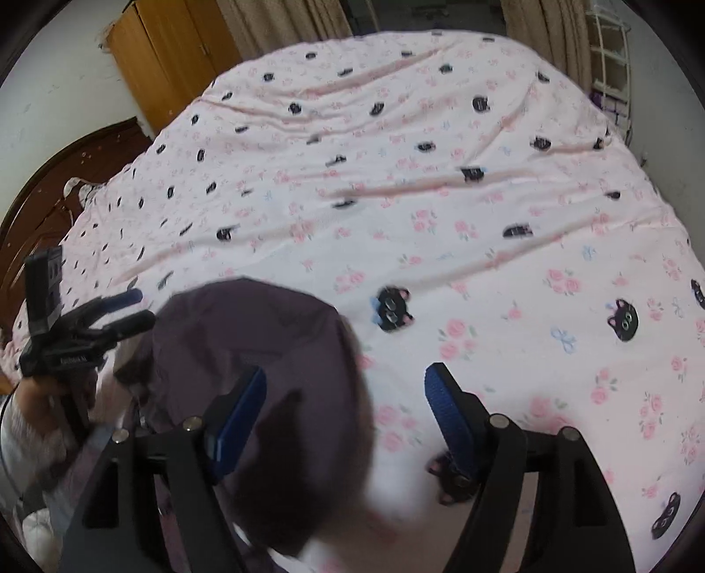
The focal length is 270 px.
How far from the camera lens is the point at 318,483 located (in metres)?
0.11

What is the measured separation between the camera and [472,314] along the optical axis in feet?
0.54

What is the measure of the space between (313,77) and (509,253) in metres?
0.52

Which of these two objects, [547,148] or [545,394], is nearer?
[545,394]

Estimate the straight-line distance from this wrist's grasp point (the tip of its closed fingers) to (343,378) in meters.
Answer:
0.01

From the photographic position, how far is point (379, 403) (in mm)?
148

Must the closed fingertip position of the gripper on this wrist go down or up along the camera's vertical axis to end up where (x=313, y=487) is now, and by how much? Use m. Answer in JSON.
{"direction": "down", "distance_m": 0.059}

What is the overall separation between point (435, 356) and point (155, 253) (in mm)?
408

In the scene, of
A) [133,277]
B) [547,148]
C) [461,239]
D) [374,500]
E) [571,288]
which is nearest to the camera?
[374,500]

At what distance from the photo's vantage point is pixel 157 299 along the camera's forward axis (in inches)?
11.10

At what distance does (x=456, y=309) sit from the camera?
0.17 m

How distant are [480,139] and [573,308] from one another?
0.26 m

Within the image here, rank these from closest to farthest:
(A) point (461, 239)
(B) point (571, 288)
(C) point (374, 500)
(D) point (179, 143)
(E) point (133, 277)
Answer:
(C) point (374, 500) < (B) point (571, 288) < (A) point (461, 239) < (E) point (133, 277) < (D) point (179, 143)

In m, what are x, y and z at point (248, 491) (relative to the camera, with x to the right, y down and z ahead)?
(-0.049, 0.098, 0.104)

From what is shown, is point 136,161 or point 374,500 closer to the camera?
point 374,500

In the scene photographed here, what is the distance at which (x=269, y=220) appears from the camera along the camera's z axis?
29.3 centimetres

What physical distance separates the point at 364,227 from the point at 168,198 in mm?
585

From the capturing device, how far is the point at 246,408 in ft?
0.29

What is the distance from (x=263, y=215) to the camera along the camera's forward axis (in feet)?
0.99

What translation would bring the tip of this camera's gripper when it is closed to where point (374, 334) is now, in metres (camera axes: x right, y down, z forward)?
(0.018, -0.012, 0.048)

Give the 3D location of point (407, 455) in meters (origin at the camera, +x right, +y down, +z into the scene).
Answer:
(0.033, 0.085, 0.124)

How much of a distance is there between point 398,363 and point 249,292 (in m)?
0.12

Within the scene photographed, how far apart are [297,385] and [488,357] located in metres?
0.11

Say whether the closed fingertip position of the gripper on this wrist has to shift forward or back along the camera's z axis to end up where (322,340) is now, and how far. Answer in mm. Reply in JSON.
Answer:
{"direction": "forward", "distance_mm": 30}

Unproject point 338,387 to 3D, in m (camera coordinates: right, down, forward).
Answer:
(-0.004, 0.048, 0.139)

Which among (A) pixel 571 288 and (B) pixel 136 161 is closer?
(A) pixel 571 288

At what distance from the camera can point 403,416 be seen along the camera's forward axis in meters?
0.14
